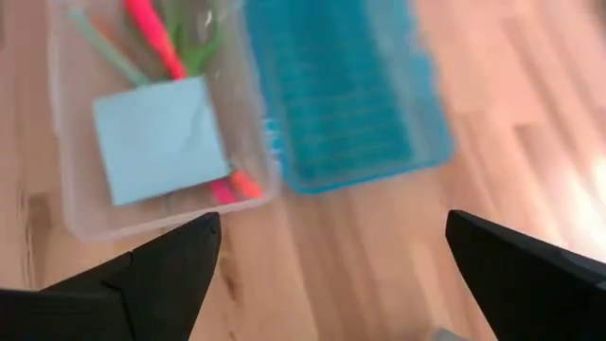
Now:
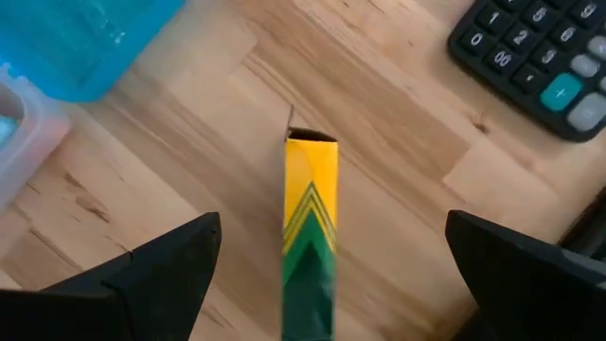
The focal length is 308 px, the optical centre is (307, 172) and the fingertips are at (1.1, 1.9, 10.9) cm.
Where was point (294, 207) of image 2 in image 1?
out of view
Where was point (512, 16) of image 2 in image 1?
out of view
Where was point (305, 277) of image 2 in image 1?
out of view
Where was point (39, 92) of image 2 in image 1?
[279, 167]
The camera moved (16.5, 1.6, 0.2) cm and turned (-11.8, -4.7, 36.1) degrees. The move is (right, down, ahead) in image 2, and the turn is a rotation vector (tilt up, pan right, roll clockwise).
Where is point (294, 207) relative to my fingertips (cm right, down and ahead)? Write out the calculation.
Same point in image 1: out of view, so can't triangulate
Depth by eye ~ 15.1 cm
Right of the camera = (x - centre x) * depth / focal length = (294 - 307) * 15.1 / 308 = -0.6 cm
Down from the camera = (y - centre y) * depth / focal length = (207 - 172) * 15.1 / 308 = 1.7 cm
From the fingertips = (right, down, depth) - fingertips = (-0.6, 1.7, 15.1) - (1.1, 1.9, 10.9) = (-1.7, -0.2, 4.2) cm
Would closing now pinch that exact spot? no
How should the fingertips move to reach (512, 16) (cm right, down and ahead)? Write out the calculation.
Same point in image 1: out of view, so can't triangulate
Depth by eye ~ 21.7 cm
Right of the camera ~ 14.7 cm
Down from the camera ~ -11.1 cm
From the fingertips = (right, down, depth) - fingertips = (14.7, -11.1, 21.7) - (1.1, 1.9, 10.9) = (13.6, -13.0, 10.8) cm
Would closing now pinch that exact spot? no
